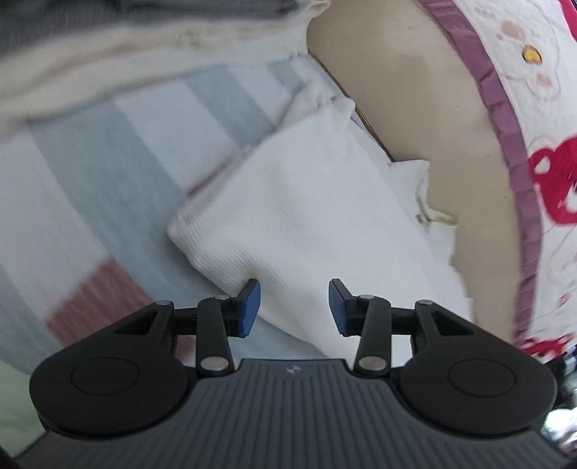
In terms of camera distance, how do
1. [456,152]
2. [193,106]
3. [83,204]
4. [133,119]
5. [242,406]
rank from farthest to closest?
[456,152] > [193,106] > [133,119] > [83,204] > [242,406]

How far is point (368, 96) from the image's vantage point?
429 mm

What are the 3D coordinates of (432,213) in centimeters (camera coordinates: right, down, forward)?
(28.1, -3.3, 49.5)

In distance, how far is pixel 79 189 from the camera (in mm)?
110

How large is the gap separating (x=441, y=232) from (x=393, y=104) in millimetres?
262

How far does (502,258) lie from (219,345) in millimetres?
626

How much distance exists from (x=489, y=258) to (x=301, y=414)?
24.24 inches

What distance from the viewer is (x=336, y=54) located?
0.404m

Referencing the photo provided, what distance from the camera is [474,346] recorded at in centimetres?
6.0

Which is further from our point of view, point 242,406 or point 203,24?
point 203,24

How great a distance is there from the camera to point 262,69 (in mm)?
276

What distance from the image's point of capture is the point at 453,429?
3.6 cm

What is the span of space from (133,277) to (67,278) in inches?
1.47

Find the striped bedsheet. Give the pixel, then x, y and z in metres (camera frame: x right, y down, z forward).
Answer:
[108,162], at (-0.108, -0.039, 0.126)

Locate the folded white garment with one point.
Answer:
[307, 217]

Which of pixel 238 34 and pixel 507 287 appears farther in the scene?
pixel 507 287

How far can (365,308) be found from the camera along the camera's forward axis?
10.7 cm

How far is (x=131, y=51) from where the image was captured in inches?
5.23

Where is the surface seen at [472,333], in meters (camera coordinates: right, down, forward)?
(0.059, 0.034, 0.070)

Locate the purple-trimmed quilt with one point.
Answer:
[541, 90]
